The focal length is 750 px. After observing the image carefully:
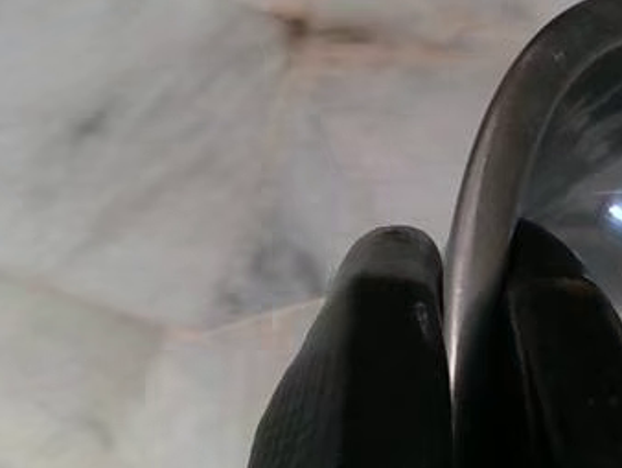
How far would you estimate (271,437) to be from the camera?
65mm

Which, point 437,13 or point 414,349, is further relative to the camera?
point 437,13

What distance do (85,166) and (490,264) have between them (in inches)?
27.81

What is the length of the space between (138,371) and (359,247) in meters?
0.638

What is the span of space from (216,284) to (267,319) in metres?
0.058

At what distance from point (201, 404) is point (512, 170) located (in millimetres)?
639

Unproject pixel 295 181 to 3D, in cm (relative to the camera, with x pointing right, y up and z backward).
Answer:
(-1.4, 5.1, -73.8)

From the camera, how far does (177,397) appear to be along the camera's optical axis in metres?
0.691

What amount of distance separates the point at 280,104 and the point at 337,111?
0.189ft

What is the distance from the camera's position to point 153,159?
2.432ft

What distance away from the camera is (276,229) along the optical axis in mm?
724

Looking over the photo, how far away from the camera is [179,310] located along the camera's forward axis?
2.306 ft

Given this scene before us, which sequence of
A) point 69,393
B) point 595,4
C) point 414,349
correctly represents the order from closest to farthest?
point 414,349 < point 595,4 < point 69,393

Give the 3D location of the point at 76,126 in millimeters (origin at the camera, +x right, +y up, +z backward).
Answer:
(-227, 106, -757)

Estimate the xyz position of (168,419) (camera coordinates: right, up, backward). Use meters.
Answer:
(-0.124, -0.164, -0.688)

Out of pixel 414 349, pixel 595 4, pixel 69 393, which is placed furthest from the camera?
pixel 69 393

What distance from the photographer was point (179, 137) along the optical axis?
74.8cm

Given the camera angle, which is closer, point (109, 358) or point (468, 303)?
point (468, 303)

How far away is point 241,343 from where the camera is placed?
70.0cm

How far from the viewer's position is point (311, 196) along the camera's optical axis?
2.411 ft

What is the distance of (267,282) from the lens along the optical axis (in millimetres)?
712

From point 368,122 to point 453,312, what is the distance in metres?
0.695

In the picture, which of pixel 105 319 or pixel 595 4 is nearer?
pixel 595 4
